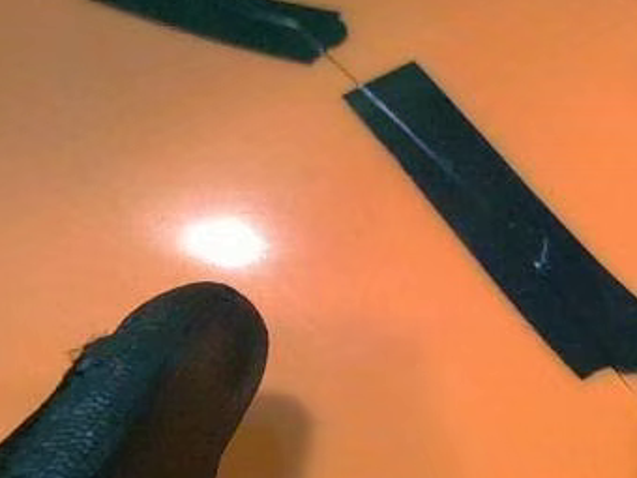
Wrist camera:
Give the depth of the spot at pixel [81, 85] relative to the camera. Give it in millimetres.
~166mm.

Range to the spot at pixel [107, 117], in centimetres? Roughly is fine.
~16cm.

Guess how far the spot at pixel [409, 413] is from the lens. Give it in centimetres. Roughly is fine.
~11cm.

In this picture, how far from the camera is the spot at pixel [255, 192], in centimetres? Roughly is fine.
~14cm.

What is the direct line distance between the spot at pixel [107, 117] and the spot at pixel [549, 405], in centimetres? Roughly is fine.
~10cm.

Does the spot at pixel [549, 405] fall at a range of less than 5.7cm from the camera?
No.

